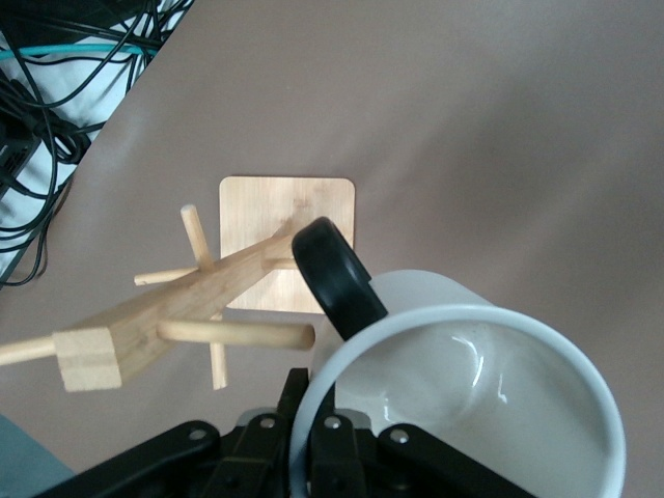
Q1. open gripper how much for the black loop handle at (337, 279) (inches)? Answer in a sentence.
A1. The black loop handle at (337, 279) is approximately 0.7 in in width.

